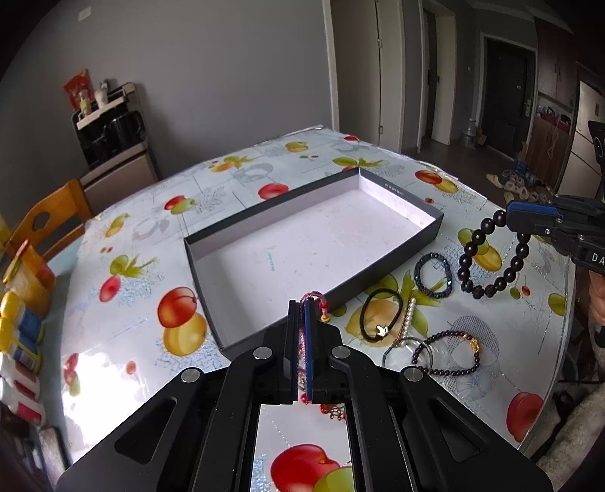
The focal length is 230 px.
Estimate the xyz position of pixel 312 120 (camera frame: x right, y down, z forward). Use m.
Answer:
(0.074, -0.950, 1.519)

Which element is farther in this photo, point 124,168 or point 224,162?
point 124,168

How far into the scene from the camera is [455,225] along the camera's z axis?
0.983 ft

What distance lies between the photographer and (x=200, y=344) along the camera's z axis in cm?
20.9

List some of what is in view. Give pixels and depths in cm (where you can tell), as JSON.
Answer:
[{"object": "small-bead bracelet", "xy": [448, 354]}, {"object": "shallow dark box", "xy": [382, 191], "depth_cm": 34.0}, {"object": "gold charm", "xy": [382, 330], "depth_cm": 20.0}, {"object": "pink-red braided cord ornament", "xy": [316, 297]}, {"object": "table", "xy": [492, 261], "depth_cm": 24.1}, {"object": "dark blue bracelet", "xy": [433, 274]}]

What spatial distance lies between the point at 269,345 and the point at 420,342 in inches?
6.49

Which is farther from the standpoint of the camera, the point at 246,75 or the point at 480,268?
the point at 246,75

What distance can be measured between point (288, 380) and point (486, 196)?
2.350m

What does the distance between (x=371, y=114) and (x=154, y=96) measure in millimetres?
2016

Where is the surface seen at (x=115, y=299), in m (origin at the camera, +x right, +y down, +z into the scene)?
(-0.275, 0.073, 0.255)

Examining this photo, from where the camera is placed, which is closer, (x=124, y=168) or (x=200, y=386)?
(x=200, y=386)

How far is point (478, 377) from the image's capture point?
14.8 centimetres

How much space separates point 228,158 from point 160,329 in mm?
478

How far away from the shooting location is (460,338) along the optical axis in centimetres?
18.2

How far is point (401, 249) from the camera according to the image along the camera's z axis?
0.233 m

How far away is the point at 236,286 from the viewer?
10.16 inches

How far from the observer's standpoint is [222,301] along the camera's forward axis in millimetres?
244

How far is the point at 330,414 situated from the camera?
0.155 meters
